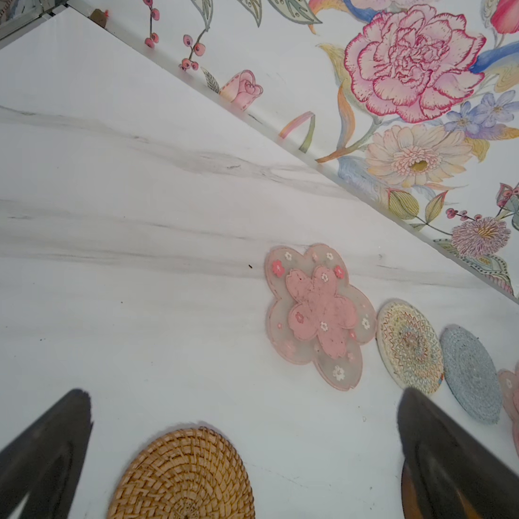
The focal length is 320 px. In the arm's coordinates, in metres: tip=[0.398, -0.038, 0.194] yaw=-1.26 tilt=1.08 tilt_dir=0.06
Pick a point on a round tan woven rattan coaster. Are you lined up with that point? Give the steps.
Round tan woven rattan coaster: pixel (184, 478)
Where the gripper would land if lowered vertically: (136, 431)
Error right in the image ≈ 0.037 m
Error up in the image ≈ -0.028 m
Image right, in the arm's axes = (cos(yaw), sin(yaw)) = (cos(-1.26), sin(-1.26)) = (0.306, -0.952)
Image up, in the arm's axes = (-sin(yaw), cos(yaw)) = (0.952, 0.306)
Move = error right × image right + error up × image up = 0.037 × (0.306, -0.952) + (-0.028) × (0.952, 0.306) = (-0.015, -0.044) m
Goal = tip + move = (0.398, -0.038) + (-0.015, -0.044) = (0.383, -0.082) m
Length of the move = √((-0.015)² + (-0.044)²) = 0.046 m
Lined up (within 0.02 m)? 0.046 ≥ 0.02, so no
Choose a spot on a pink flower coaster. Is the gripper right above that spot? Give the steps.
Pink flower coaster: pixel (320, 324)
Where the gripper would land if lowered vertically: (136, 431)
Error right in the image ≈ 0.177 m
Error up in the image ≈ 0.093 m
Image right, in the arm's axes = (cos(yaw), sin(yaw)) = (cos(-1.26), sin(-1.26)) = (0.306, -0.952)
Image up, in the arm's axes = (-sin(yaw), cos(yaw)) = (0.952, 0.306)
Move = error right × image right + error up × image up = 0.177 × (0.306, -0.952) + 0.093 × (0.952, 0.306) = (0.143, -0.140) m
Goal = tip + move = (0.398, -0.038) + (0.143, -0.140) = (0.541, -0.178) m
Length of the move = √(0.143² + (-0.140)²) = 0.200 m
Lined up (within 0.02 m)? 0.200 ≥ 0.02, so no
